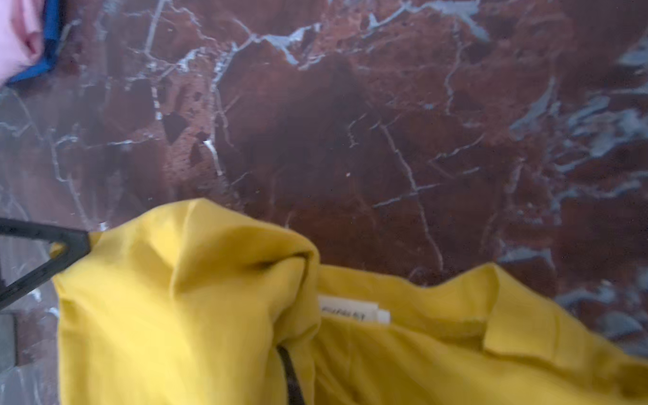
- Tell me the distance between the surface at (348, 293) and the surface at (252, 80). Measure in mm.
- approx. 126 mm
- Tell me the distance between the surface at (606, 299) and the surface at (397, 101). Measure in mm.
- approx. 96 mm
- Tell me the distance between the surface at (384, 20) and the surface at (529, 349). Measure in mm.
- approx. 135 mm
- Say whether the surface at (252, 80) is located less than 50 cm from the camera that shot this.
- yep
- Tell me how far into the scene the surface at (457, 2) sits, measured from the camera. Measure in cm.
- approx. 14.2 cm
